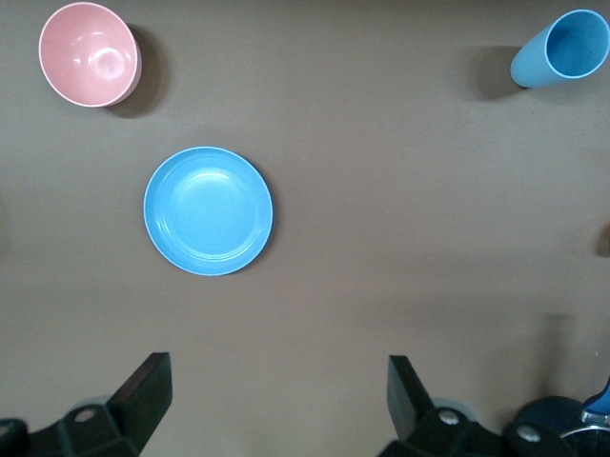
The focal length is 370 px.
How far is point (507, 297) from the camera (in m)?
0.59
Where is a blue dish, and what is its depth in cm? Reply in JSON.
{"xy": [208, 208], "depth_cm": 57.8}
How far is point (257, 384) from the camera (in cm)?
63.0
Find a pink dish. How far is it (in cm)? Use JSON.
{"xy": [90, 57], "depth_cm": 53.9}
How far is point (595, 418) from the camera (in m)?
0.55
